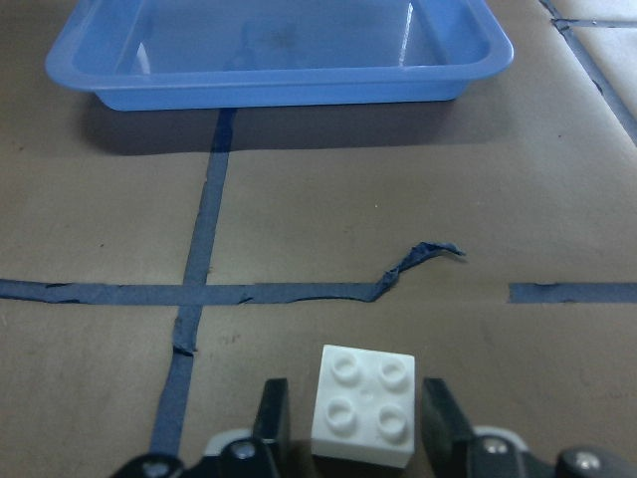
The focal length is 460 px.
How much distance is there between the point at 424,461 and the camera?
15.8 centimetres

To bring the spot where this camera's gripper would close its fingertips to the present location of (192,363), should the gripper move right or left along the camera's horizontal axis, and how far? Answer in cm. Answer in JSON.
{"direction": "left", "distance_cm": 6.1}

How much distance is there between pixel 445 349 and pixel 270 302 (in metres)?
0.07

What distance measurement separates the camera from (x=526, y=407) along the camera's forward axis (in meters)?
0.17

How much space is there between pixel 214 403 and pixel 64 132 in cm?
18.7

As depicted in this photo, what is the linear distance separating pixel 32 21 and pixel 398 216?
32.2 centimetres

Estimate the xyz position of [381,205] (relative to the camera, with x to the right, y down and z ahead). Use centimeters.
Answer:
(3.1, -1.7, 23.2)

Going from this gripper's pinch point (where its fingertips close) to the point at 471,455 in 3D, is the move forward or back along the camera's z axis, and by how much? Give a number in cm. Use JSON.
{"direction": "back", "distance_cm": 5.1}

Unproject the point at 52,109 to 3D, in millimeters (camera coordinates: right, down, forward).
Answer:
(-161, -78, 277)

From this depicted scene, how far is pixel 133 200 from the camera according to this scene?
0.23m

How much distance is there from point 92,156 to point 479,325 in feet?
0.70

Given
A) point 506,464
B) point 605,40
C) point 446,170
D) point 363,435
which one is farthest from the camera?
point 605,40

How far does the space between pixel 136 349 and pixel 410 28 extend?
29.1 cm

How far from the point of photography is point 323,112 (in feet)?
0.91

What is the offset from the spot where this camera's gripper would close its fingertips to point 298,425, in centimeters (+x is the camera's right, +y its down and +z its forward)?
(-2.0, 0.9, 0.5)

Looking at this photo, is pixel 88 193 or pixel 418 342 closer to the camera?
pixel 418 342

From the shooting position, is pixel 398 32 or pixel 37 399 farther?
pixel 398 32

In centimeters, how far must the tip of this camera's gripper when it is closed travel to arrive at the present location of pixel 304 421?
2.0

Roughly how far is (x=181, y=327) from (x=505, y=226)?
15.6cm

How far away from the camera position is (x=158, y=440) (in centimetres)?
16.1

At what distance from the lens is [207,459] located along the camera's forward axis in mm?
150

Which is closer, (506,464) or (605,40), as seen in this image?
(506,464)

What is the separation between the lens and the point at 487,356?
18.2 centimetres

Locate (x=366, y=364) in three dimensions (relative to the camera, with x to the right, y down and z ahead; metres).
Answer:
(0.016, 0.043, 0.157)

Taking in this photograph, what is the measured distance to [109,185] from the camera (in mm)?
237

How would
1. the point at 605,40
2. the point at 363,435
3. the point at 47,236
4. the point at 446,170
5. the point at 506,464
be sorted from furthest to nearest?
the point at 605,40, the point at 446,170, the point at 47,236, the point at 363,435, the point at 506,464

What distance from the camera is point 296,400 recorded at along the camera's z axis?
0.17m
